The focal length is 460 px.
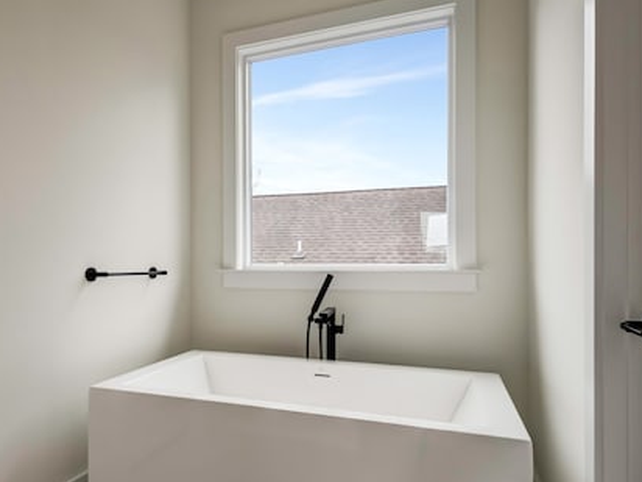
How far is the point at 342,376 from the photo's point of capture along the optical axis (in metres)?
2.13

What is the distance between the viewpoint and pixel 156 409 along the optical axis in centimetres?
159

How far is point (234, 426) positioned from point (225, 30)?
7.45ft

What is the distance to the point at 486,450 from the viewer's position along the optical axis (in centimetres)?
131

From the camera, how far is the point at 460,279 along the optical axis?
231 centimetres

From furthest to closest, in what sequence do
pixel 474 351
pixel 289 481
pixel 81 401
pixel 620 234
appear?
pixel 474 351 > pixel 81 401 > pixel 289 481 > pixel 620 234

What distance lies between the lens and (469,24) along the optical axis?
7.79 ft

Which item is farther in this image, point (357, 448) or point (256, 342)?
point (256, 342)

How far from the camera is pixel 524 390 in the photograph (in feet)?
7.34

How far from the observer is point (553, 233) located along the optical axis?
1.72m

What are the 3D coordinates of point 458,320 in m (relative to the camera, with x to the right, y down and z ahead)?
(0.66, 0.40, 2.32)

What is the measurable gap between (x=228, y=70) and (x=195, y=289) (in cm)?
131

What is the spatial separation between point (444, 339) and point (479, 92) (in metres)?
1.20

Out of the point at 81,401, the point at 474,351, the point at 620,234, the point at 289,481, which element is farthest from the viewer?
the point at 474,351

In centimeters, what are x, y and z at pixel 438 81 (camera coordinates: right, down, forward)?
(58, -81, 251)

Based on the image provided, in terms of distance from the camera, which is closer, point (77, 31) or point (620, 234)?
point (620, 234)

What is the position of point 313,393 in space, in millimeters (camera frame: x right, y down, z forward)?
(-42, 728, 2140)

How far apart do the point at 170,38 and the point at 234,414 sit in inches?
83.9

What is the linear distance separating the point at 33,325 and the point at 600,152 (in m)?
1.89

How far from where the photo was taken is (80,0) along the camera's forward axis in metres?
1.93

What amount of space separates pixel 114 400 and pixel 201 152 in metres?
1.61

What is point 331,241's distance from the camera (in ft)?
8.59

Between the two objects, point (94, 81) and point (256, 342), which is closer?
point (94, 81)
